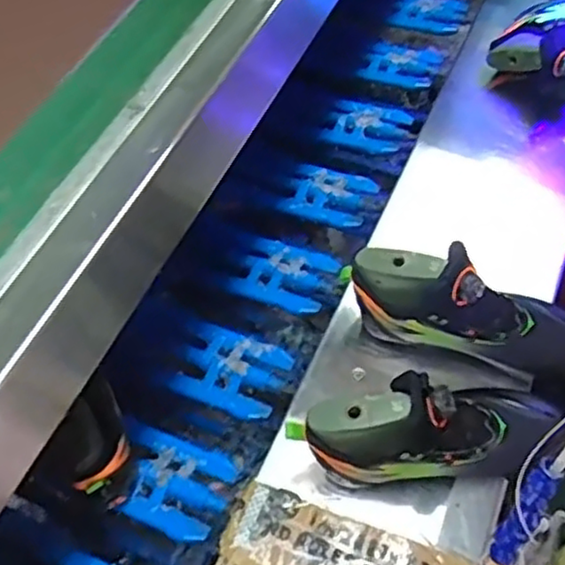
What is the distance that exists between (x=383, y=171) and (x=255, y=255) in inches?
16.09

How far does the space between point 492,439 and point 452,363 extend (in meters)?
0.130

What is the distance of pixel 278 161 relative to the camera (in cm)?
99.1

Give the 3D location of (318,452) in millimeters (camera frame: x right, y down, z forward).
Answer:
(35, 159, 673)

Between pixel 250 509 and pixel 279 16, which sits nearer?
pixel 250 509

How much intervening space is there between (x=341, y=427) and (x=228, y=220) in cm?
38.3

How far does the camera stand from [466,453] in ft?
2.151

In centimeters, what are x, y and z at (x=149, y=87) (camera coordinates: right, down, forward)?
(-10.1, -14.9, 53.0)

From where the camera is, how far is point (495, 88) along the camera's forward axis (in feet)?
3.412

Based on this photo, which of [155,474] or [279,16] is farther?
[279,16]

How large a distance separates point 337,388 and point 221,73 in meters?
0.405

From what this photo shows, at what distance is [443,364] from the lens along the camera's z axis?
0.790 m

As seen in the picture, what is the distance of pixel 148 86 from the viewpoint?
53.1 cm

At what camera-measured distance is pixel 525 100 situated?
1.011m

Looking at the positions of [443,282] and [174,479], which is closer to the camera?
[443,282]

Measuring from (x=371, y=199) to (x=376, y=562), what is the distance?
1.535 ft

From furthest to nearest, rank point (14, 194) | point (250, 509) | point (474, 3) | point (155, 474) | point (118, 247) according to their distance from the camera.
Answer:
point (474, 3)
point (118, 247)
point (155, 474)
point (250, 509)
point (14, 194)

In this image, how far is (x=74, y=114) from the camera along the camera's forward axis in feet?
1.739

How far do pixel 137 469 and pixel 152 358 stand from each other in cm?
13.5

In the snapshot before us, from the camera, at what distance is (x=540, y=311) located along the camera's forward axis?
732mm

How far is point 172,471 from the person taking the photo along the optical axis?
792 mm

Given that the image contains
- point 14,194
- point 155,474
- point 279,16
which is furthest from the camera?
point 279,16

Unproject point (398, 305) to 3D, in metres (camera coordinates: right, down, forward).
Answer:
(0.121, 0.023, 0.721)
